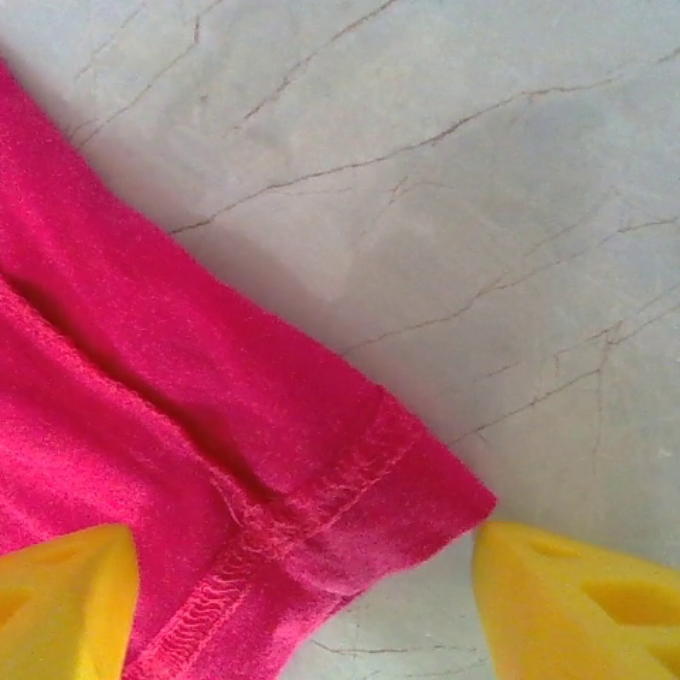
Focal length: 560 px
1. Given the gripper's current pointing direction, how far ahead of the fingertips is the red cloth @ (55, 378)?
28 millimetres
2. Does the hand's line of travel pass the red cloth at a distance of 30 millimetres or less? Yes or no?
No
